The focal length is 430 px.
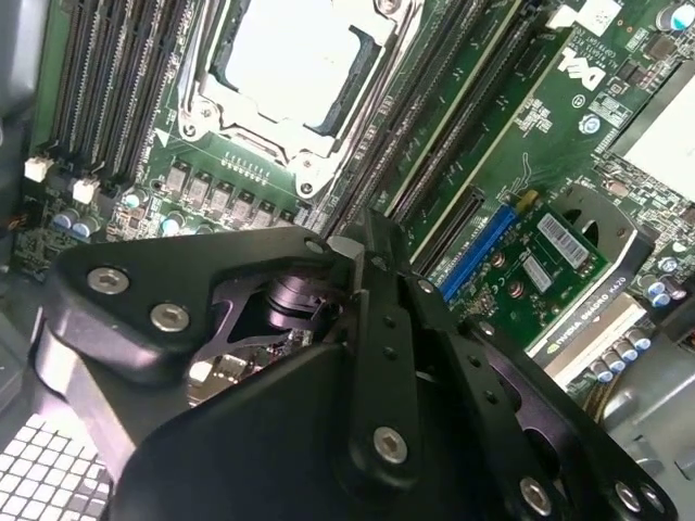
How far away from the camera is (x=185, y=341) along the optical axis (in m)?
0.07

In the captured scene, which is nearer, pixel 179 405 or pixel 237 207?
pixel 179 405

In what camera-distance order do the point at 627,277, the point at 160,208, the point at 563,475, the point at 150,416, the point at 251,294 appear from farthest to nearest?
the point at 160,208 → the point at 627,277 → the point at 251,294 → the point at 563,475 → the point at 150,416

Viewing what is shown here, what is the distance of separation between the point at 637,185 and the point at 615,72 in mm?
53

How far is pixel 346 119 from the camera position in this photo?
0.18m

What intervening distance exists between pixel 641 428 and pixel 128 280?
260 mm

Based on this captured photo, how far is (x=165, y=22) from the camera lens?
16.3cm

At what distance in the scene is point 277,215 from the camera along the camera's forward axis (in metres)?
0.20

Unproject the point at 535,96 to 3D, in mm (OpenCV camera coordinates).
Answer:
(78, -66, 175)

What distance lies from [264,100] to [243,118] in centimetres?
1.2

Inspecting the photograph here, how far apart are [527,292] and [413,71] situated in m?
0.10

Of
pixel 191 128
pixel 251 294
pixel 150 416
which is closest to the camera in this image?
pixel 150 416

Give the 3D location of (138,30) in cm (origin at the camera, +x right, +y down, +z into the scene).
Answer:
(-8.0, -8.8, 16.5)

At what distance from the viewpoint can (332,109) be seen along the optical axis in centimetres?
17.4

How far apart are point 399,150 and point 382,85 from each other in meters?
0.03

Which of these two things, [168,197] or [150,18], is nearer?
[150,18]

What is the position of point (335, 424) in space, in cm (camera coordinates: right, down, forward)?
(-0.2, 2.7, 7.0)

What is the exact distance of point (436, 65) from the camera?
0.17 metres

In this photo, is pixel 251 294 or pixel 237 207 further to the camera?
pixel 237 207

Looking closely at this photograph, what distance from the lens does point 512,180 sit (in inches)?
7.62

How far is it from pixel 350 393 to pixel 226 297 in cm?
3.8

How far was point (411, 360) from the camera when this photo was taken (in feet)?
0.29

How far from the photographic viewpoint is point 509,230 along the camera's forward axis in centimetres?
19.0
